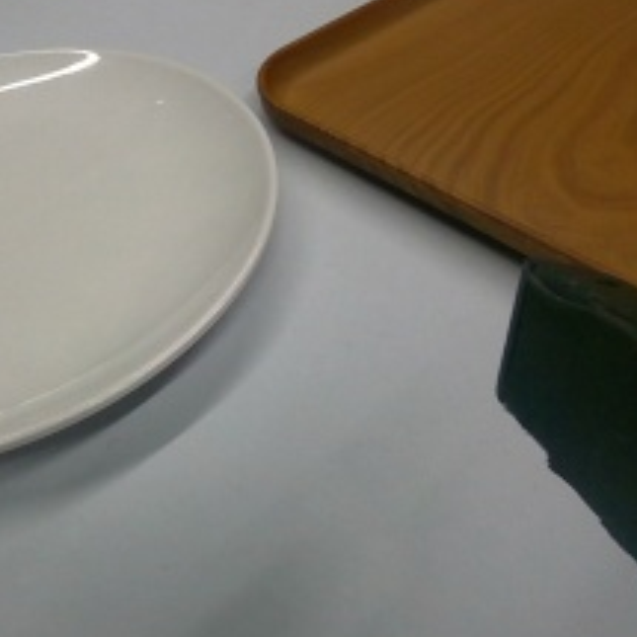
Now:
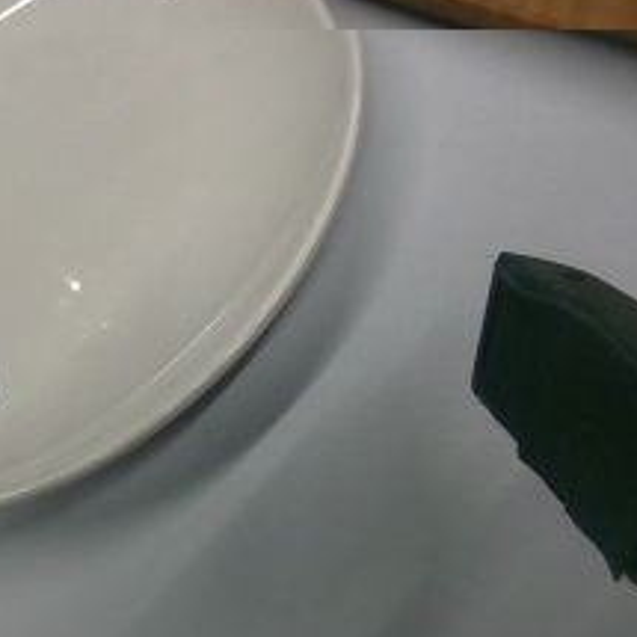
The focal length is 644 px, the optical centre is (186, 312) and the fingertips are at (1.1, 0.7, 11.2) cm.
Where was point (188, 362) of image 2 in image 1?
[106, 373]
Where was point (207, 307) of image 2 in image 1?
[127, 342]
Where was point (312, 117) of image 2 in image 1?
[235, 220]
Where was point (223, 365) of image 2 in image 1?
[141, 378]
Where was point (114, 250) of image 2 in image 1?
[52, 289]
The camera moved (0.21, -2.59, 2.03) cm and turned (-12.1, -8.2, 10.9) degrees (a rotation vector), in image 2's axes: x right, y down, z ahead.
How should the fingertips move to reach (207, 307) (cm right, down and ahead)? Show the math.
Same point in image 1: (127, 342)
Lens distortion: small
Without the rotation = (127, 342) rotated by (12.1, 8.2, -10.9) degrees = (213, 208)
Parallax in y = 208 - 307 = -99 px
Pixels from centre = 208 - 312 = -104 px
Depth = (focal length · move down - pixels from centre · move ahead) / parallax = (644 · (-2.59) - (-104) · 2.03) / (-99) = (-1667.96 - (-211.12)) / (-99) = -1456.84 / (-99) = 14.7 cm
Right of the camera = (x - centre x) · depth / focal length = (207 - 186) · 14.7 / 644 = 0.5 cm
Down from the camera = (y - centre y) · depth / focal length = (307 - 312) · 14.7 / 644 = -0.1 cm
From the fingertips = (right, down, depth) - fingertips = (0.5, -0.1, 14.7) - (1.1, 0.7, 11.2) = (-0.6, -0.8, 3.5) cm
Would closing now pinch that exact spot? no
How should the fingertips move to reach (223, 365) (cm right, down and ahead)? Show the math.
Same point in image 1: (141, 378)
Lens distortion: small
Without the rotation = (141, 378) rotated by (12.1, 8.2, -10.9) degrees = (233, 241)
Parallax in y = 241 - 365 = -124 px
Pixels from centre = 241 - 312 = -71 px
Depth = (focal length · move down - pixels from centre · move ahead) / parallax = (644 · (-2.59) - (-71) · 2.03) / (-124) = (-1667.96 - (-144.13)) / (-124) = -1523.83 / (-124) = 12.3 cm
Right of the camera = (x - centre x) · depth / focal length = (223 - 186) · 12.3 / 644 = 0.7 cm
Down from the camera = (y - centre y) · depth / focal length = (365 - 312) · 12.3 / 644 = 1.0 cm
From the fingertips = (right, down, depth) - fingertips = (0.7, 1.0, 12.3) - (1.1, 0.7, 11.2) = (-0.4, 0.3, 1.1) cm
Would closing now pinch that exact spot? maybe
